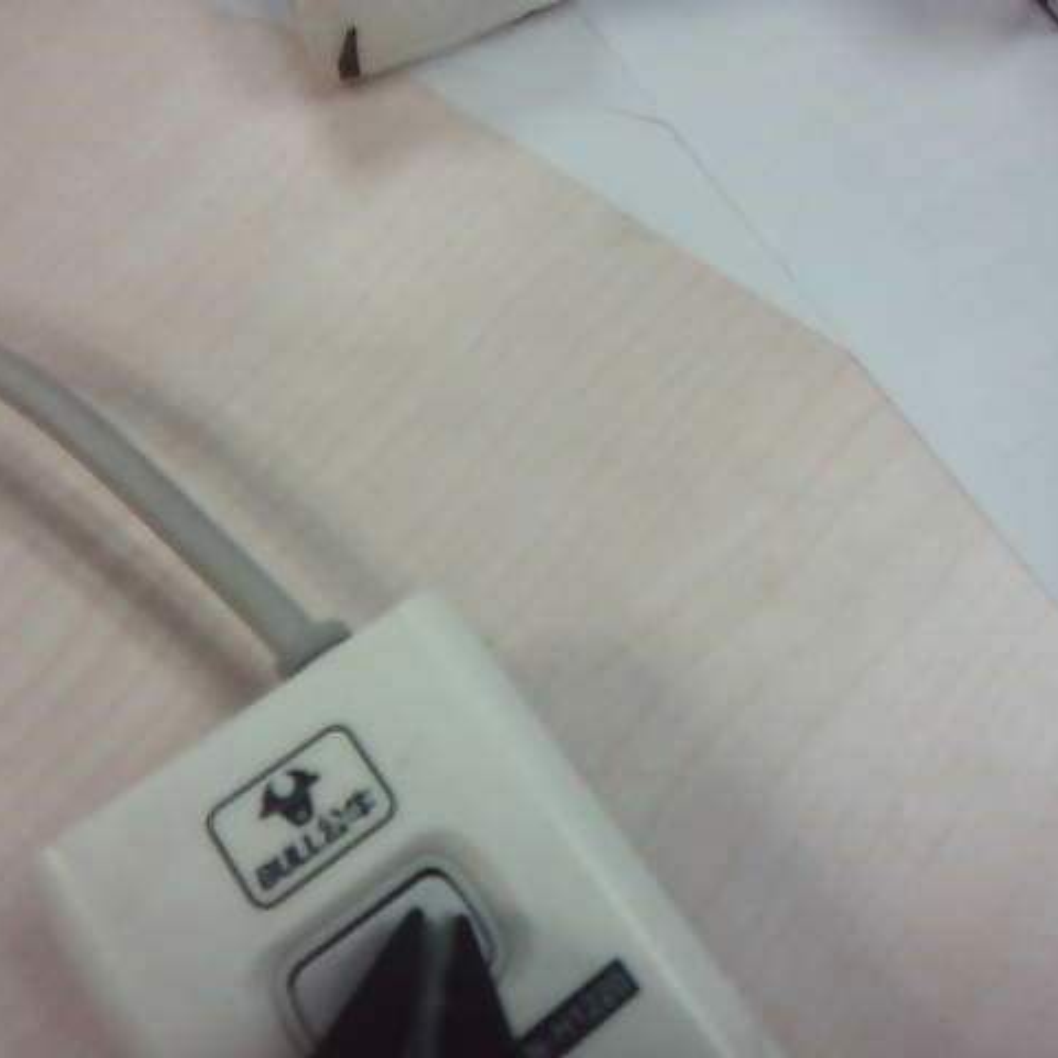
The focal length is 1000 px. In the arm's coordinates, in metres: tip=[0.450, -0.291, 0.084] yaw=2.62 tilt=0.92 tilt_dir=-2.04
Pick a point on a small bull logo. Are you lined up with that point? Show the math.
Small bull logo: pixel (300, 814)
Spot straight below the gripper: (486, 944)
Offset right in the picture ≈ -0.018 m
Offset up in the picture ≈ 0.011 m
Picture right, in the arm's axes = (cos(yaw), sin(yaw)) = (cos(2.62), sin(2.62)) = (-0.867, 0.498)
Picture up, in the arm's axes = (-sin(yaw), cos(yaw)) = (-0.498, -0.867)
Move = offset right × picture right + offset up × picture up = -0.018 × (-0.867, 0.498) + 0.011 × (-0.498, -0.867) = (0.010, -0.019) m
Goal = tip + move = (0.450, -0.291) + (0.010, -0.019) = (0.460, -0.310) m
Distance to move = √(0.010² + (-0.019)²) = 0.021 m
Lined up (within 0.02 m)? 0.021 ≥ 0.02, so no
